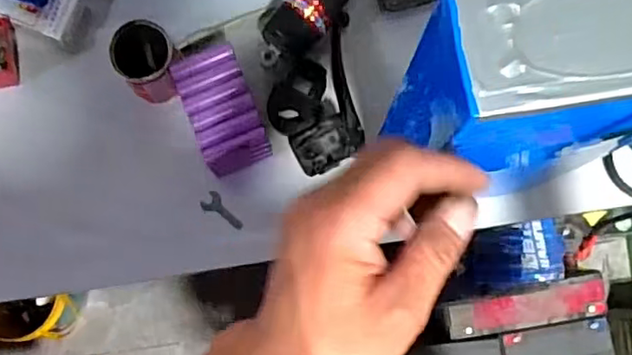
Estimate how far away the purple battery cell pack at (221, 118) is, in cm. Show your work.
Endpoints: (196, 50), (242, 170)
Real span: about 13.1 cm
Span in the image = sqrt((242 - 196)^2 + (170 - 50)^2) = 129 px
Focal length: about 590 px
Distance from the camera = focal length * real span / span in the image = 590 * 13.1 / 129 = 59.9 cm
